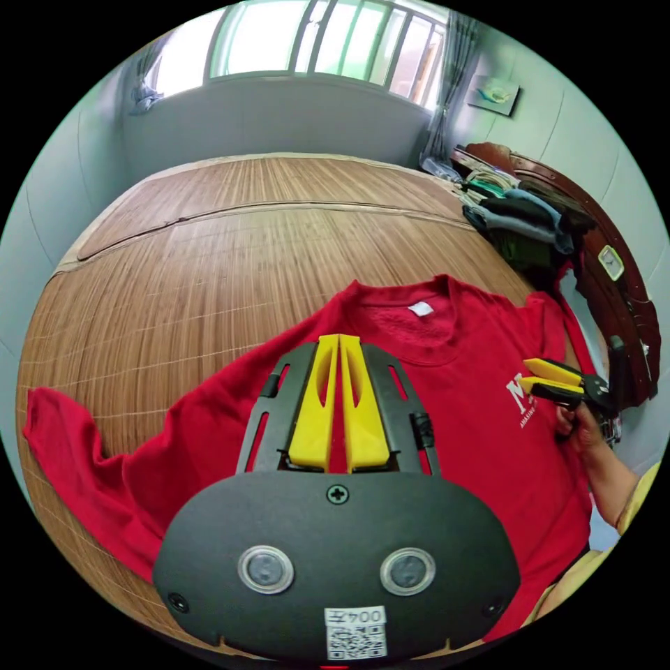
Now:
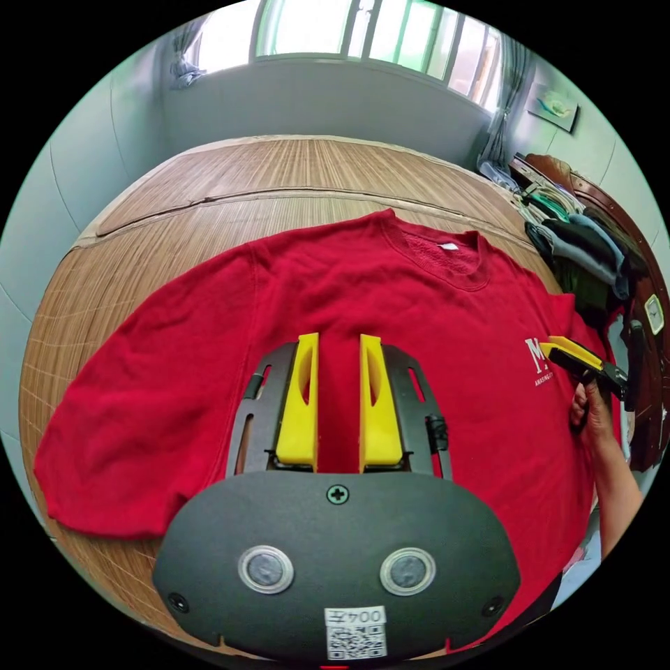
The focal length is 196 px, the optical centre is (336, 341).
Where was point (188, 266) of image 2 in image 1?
[176, 271]
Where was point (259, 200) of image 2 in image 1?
[227, 217]
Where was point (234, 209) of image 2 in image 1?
[207, 226]
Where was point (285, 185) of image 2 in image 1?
[245, 203]
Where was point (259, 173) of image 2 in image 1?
[221, 193]
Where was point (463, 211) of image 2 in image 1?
[399, 206]
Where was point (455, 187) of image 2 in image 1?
[394, 186]
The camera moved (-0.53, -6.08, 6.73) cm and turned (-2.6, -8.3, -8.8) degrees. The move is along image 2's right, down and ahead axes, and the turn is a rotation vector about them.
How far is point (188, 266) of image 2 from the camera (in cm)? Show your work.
In image 1: (176, 271)
Lens distortion: too large to triangulate
Depth by eye ≈ 20.6 cm
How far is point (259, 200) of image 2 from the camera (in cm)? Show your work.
In image 1: (227, 217)
Lens distortion: too large to triangulate
Depth by eye ≈ 28.1 cm
